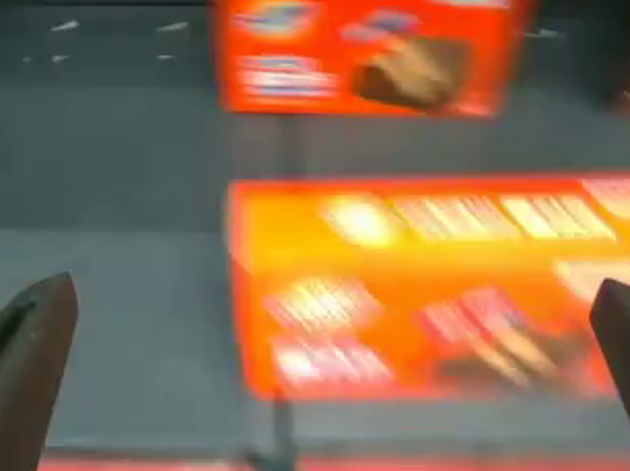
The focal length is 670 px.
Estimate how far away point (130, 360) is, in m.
0.352
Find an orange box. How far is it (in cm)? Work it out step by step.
Location: (361, 31)
Edges: (219, 31), (523, 31)
Apparent size = 523 − 219 = 304 px
Actual size ≈ 20.2 cm
Distance from the camera = focal length × actual size ÷ apparent size = 670 × 20.2 ÷ 304 = 44.5 cm
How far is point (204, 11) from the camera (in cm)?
46.3
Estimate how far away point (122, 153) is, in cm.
44.4
